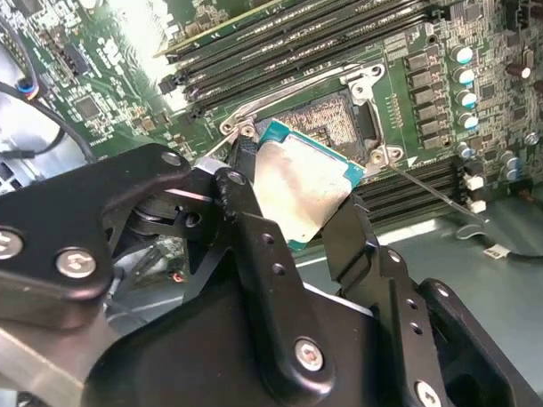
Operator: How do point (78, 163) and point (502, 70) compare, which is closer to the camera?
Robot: Point (502, 70).
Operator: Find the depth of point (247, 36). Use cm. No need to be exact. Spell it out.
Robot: Nineteen centimetres.
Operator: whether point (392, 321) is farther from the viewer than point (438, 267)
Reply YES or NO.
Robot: NO.
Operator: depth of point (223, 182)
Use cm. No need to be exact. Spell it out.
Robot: Eleven centimetres.
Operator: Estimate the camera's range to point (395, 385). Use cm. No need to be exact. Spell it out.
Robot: Seven centimetres.
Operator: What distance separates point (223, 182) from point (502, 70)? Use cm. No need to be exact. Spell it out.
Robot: Eighteen centimetres.
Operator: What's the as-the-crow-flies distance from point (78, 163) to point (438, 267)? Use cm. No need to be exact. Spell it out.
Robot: Twenty-six centimetres.
